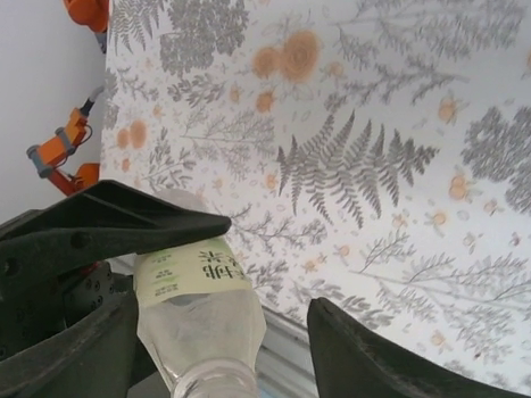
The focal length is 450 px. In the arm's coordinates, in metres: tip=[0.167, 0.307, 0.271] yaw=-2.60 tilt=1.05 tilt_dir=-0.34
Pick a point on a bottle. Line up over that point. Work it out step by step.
Bottle: at (200, 328)
Going straight down, the gripper lands at: (488, 242)
Offset right in the image ≈ -0.021 m
Offset up in the image ≈ -0.015 m
Image right, in the arm's axes = (cos(yaw), sin(yaw)) = (cos(-2.60), sin(-2.60)) = (-0.857, -0.516)
Image up, in the arm's axes = (-sin(yaw), cos(yaw)) = (0.516, -0.857)
Move = offset right · image right + offset up · image up = -0.021 · (-0.857, -0.516) + (-0.015) · (0.516, -0.857) = (0.010, 0.024) m
Goal = tip + move = (0.167, 0.307) + (0.010, 0.024) = (0.177, 0.331) m
Length of the move = √(0.010² + 0.024²) = 0.026 m
Lined up already (within 0.02 m)? 0.026 ≥ 0.02, so no
